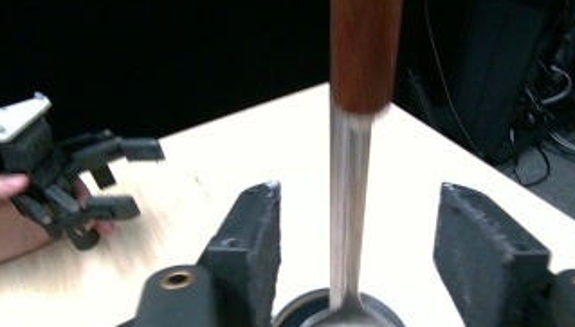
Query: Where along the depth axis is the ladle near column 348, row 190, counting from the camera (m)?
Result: 0.21
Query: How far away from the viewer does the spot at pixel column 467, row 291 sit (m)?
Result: 0.08
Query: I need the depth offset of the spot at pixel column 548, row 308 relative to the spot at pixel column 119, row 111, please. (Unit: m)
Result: -0.81
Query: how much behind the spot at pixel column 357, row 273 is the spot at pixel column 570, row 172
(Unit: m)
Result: 1.25
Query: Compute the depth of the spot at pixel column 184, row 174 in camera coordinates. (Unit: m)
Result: 0.53
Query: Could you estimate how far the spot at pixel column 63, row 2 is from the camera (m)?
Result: 0.72
